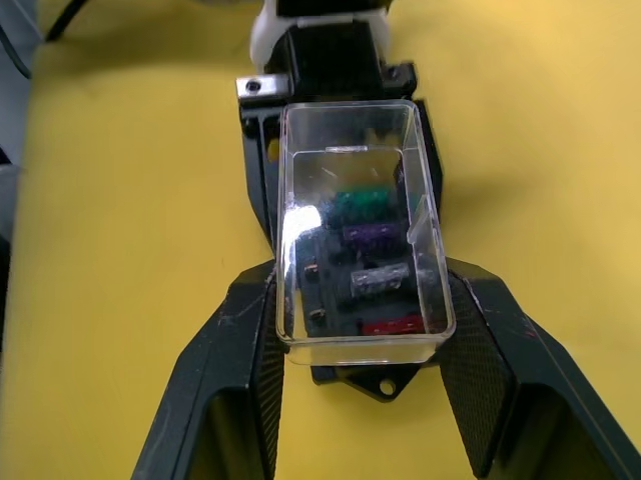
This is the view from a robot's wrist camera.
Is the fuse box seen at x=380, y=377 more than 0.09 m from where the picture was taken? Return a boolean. True
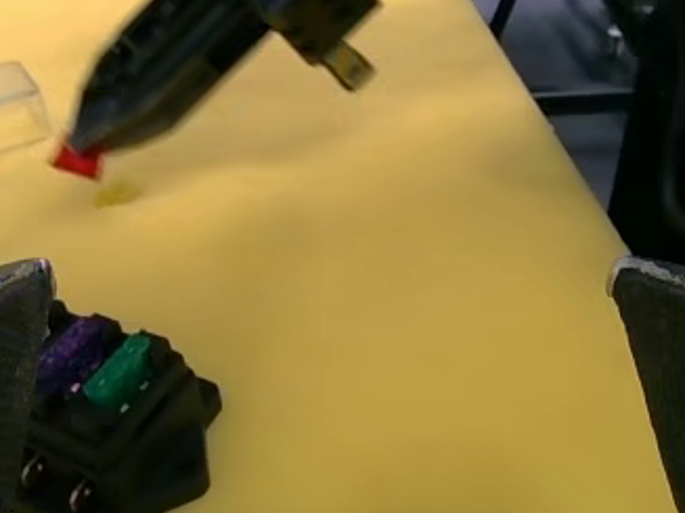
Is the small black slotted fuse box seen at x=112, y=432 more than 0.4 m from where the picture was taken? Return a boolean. False
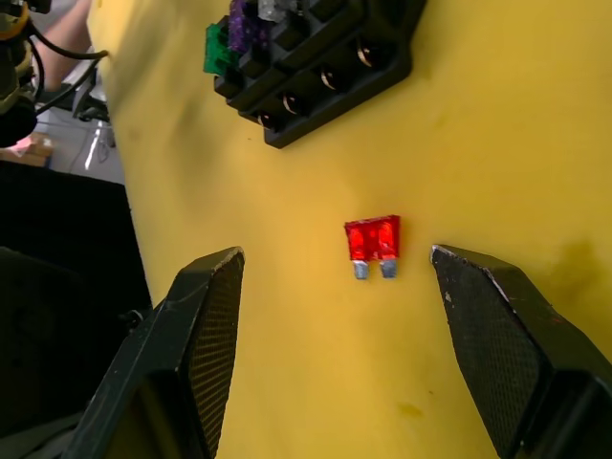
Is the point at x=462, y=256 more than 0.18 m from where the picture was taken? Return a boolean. False
